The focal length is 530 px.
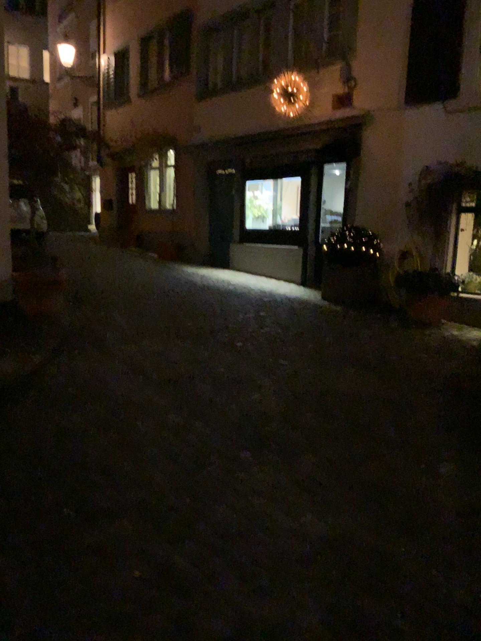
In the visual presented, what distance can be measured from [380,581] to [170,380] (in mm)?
2513

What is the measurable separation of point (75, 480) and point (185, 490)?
21.8 inches

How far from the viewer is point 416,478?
2885 mm

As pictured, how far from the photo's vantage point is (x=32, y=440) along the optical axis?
307 cm

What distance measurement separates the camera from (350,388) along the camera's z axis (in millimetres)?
4242

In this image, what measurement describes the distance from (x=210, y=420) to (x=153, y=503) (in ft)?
3.53

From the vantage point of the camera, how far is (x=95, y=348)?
16.1 ft

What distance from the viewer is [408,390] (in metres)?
4.22

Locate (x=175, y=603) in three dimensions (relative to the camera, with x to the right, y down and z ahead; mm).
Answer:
(-223, 1007, 1847)

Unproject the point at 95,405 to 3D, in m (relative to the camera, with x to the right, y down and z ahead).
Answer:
(-0.99, 0.63, 3.64)

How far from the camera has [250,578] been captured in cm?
201

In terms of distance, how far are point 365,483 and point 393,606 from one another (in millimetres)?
938

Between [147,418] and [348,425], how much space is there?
133 centimetres

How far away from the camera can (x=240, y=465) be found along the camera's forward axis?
2.92 metres

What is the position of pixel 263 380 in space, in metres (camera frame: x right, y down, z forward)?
(0.19, 0.55, 4.34)

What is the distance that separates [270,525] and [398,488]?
81cm

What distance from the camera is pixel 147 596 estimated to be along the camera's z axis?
1870mm

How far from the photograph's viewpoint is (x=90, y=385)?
4012 mm
